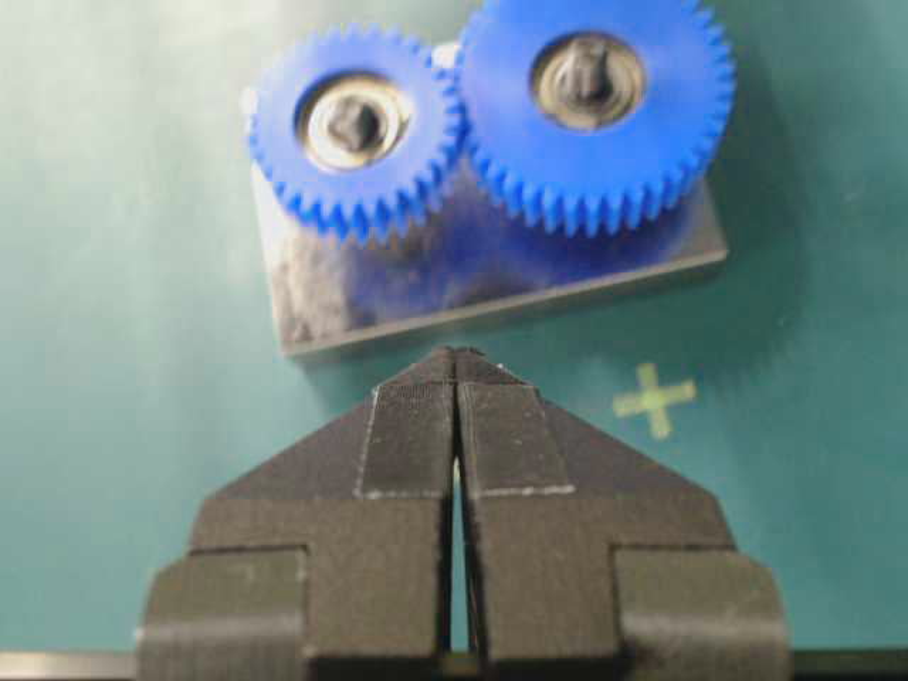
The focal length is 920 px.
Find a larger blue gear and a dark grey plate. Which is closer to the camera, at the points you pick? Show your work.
Larger blue gear: at (593, 105), depth: about 26.0 cm
Dark grey plate: at (483, 285), depth: about 29.0 cm
Comparison: 26.0 < 29.0
Closer to the camera: larger blue gear
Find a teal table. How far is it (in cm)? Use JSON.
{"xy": [114, 427], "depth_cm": 31.7}
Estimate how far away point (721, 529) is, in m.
0.084
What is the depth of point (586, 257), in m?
0.288
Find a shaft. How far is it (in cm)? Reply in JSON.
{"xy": [352, 125], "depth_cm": 25.8}
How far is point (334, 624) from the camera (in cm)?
7.8
